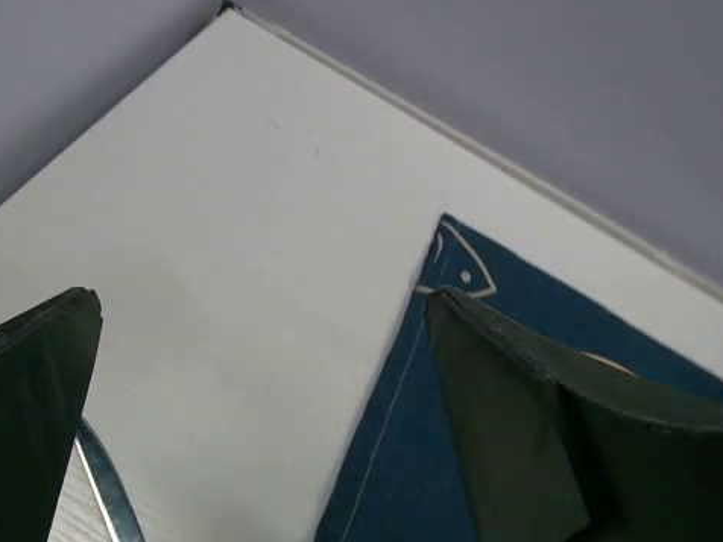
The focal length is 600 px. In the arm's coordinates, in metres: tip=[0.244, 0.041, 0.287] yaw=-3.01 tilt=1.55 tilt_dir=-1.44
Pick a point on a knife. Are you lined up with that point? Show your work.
Knife: pixel (125, 533)
Where the gripper would land, going straight down: (137, 529)
Error right in the picture: about -0.007 m
Error up in the picture: about -0.003 m
Picture right, in the arm's axes = (cos(yaw), sin(yaw)) = (cos(-3.01), sin(-3.01)) = (-0.991, -0.131)
Picture up, in the arm's axes = (-sin(yaw), cos(yaw)) = (0.131, -0.991)
Move = error right * picture right + error up * picture up = -0.007 * (-0.991, -0.131) + (-0.003) * (0.131, -0.991) = (0.007, 0.004) m
Target = tip + move = (0.244, 0.041) + (0.007, 0.004) = (0.251, 0.045) m
Length of the move = sqrt(0.007^2 + 0.004^2) = 0.008 m
Lined up (within 0.02 m)? 0.008 < 0.02, so yes
